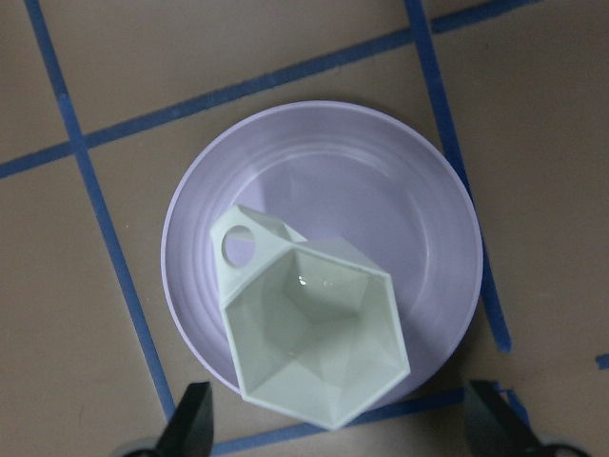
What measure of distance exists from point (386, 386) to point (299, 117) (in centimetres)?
16.0

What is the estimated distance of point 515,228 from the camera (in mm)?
283

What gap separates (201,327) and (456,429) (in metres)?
0.19

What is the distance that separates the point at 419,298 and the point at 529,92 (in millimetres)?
146

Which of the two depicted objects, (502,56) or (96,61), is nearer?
(502,56)

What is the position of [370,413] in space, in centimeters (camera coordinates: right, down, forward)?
(4.3, 13.0, 30.9)

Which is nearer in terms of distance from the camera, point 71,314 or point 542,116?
point 542,116

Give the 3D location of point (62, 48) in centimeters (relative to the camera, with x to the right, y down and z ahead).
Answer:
(-16.5, -12.0, 29.3)

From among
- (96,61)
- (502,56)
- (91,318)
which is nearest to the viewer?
(502,56)

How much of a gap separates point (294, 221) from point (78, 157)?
0.509 feet

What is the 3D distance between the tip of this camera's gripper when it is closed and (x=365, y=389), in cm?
5.1

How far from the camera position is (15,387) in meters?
0.33

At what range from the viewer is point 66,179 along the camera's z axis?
0.999 feet

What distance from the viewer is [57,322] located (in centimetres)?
32.0

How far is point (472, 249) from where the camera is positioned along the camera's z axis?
0.27 meters

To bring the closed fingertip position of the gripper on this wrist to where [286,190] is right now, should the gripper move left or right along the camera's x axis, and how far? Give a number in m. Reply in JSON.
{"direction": "left", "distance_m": 0.026}

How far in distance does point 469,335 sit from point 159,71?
0.27 meters

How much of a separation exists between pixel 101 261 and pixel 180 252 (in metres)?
0.07

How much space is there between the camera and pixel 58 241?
31.1 cm

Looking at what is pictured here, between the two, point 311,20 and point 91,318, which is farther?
point 91,318

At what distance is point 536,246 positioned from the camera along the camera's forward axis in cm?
28.3

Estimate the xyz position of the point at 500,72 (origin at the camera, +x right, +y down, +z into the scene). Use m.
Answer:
(0.118, -0.096, 0.271)

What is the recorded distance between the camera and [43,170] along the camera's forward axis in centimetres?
30.5

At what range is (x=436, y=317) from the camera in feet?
0.93

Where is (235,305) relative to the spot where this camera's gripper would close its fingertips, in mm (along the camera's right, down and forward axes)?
(-49, -20, 61)

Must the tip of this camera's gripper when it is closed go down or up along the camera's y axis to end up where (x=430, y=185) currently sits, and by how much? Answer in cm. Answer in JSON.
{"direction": "up", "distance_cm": 8.5}

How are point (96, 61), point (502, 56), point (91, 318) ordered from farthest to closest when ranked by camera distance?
point (91, 318) → point (96, 61) → point (502, 56)
